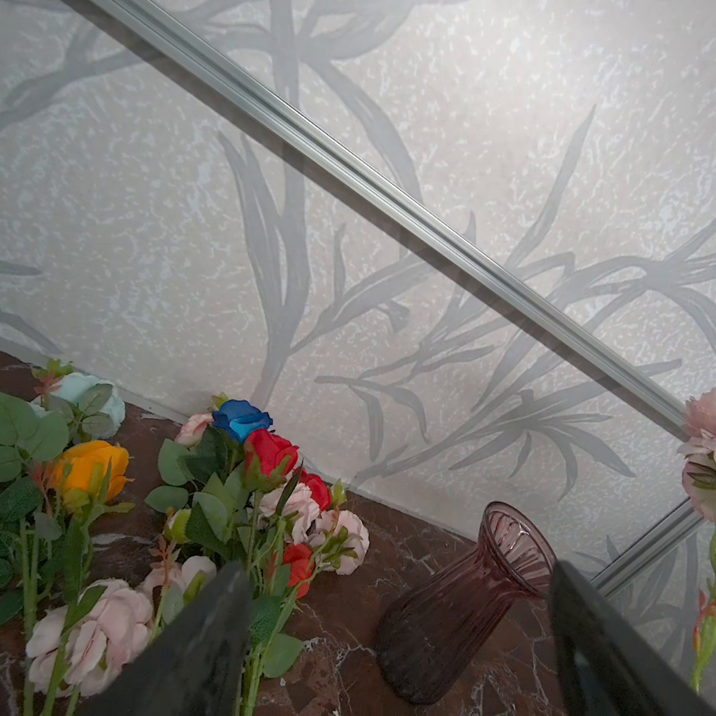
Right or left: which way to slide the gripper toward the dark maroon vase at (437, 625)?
right

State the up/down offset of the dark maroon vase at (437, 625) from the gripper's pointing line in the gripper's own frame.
down by 33.8 cm

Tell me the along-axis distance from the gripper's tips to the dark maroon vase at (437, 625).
19.7 cm

